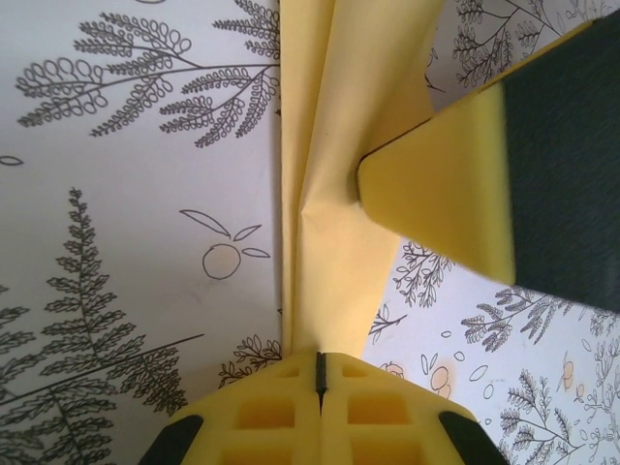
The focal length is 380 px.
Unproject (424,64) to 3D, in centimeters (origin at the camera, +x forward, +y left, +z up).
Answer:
(11.6, -3.4, 5.2)

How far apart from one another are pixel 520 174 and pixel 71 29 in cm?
8.1

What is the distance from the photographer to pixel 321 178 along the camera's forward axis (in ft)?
0.302

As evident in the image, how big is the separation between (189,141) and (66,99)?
2.2cm

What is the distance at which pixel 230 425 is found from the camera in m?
0.062

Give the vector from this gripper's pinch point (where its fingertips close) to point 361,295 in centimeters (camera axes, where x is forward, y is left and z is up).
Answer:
(1.0, -1.2, 1.7)

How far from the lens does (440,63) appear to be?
12.1cm

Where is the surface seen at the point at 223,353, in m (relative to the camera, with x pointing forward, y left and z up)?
(0.084, 0.020, -0.027)

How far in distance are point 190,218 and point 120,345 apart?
0.092ft

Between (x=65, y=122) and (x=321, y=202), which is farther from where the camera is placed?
(x=321, y=202)

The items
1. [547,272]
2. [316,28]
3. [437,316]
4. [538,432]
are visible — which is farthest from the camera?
[538,432]

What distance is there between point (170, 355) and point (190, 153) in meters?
0.042

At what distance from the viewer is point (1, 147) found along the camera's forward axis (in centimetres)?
6.1

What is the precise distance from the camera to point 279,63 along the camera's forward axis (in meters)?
0.089

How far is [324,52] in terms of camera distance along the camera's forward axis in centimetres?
9.4

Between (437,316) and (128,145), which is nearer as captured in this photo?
(128,145)

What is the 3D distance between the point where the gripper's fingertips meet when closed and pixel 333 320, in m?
0.013

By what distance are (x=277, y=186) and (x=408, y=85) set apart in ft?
0.176

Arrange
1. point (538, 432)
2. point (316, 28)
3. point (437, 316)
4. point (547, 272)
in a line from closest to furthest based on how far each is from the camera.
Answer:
point (547, 272) < point (316, 28) < point (437, 316) < point (538, 432)

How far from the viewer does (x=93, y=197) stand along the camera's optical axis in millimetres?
68

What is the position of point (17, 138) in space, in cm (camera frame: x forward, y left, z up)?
(6.2, 4.9, 1.6)

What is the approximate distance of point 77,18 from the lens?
0.066 meters

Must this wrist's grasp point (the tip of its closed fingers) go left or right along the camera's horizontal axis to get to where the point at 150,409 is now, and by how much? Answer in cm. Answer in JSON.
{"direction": "left", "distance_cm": 3.5}

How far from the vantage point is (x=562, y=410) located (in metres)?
0.180

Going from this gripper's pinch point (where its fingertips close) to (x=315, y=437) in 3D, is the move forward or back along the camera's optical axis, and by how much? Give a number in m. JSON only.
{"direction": "back", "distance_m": 0.036}

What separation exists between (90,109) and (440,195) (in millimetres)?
67
